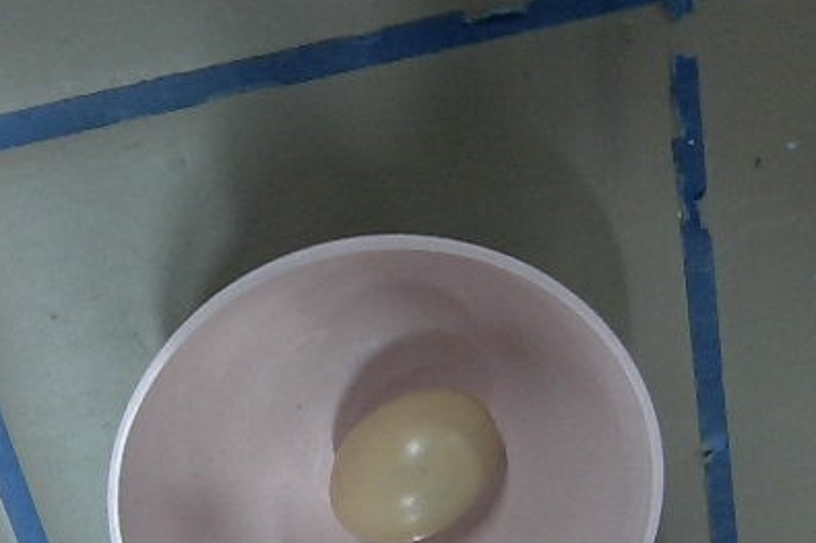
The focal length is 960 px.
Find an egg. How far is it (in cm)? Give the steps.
Position in the image: (420, 459)
Endpoints: (334, 507), (494, 426)
Span in the image = √((494 − 334)² + (507 − 426)²) = 179 px
Real span ≈ 5.6 cm
Depth = focal length × real span ÷ span in the image = 960 × 5.6 ÷ 179 = 30.0 cm
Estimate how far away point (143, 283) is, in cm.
30.5
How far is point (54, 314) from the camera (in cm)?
30.6
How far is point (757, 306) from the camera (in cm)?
32.1
